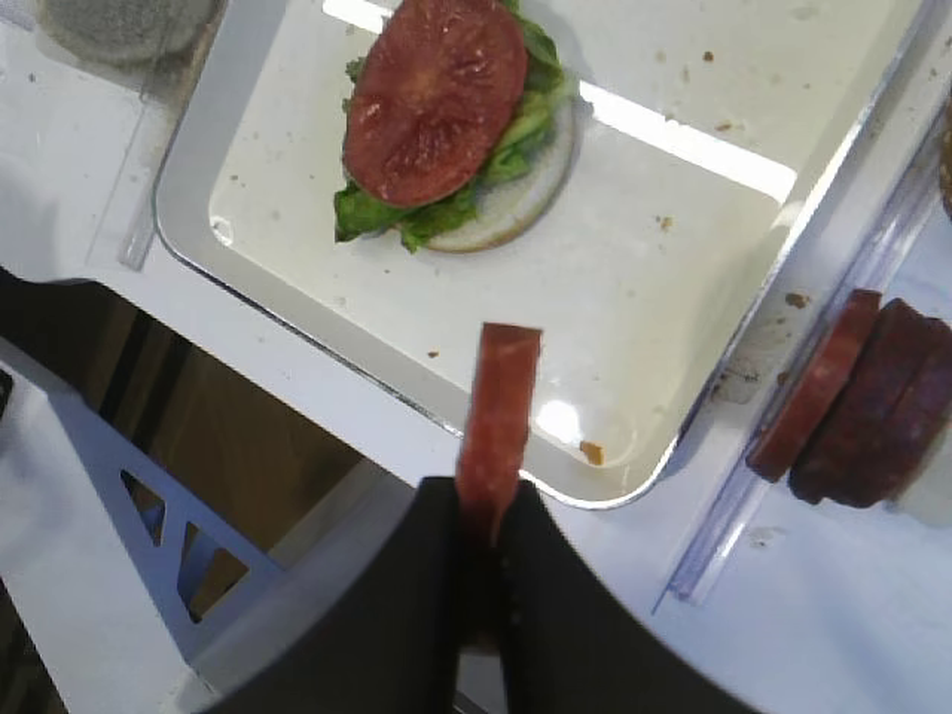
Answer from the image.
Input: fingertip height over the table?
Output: 17 cm
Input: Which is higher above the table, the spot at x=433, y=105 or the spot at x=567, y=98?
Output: The spot at x=433, y=105
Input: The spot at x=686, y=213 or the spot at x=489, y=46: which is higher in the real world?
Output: The spot at x=489, y=46
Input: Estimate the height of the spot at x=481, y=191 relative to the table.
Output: 2 cm
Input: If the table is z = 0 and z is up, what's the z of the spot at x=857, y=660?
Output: 0 cm
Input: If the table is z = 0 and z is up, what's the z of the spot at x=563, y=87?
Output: 2 cm
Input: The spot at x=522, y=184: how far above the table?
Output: 2 cm
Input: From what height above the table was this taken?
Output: 28 cm
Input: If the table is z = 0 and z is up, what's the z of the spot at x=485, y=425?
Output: 19 cm
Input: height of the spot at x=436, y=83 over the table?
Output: 4 cm
